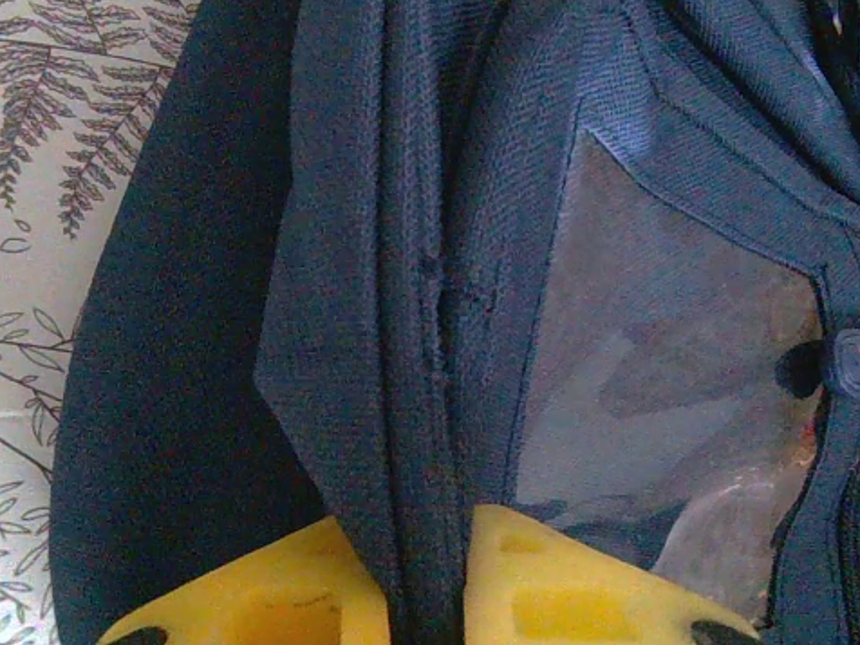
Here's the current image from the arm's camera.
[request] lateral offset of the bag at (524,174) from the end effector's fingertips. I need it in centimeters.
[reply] right 1.4 cm
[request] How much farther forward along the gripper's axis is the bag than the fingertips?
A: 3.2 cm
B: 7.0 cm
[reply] A
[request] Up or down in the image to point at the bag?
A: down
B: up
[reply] B
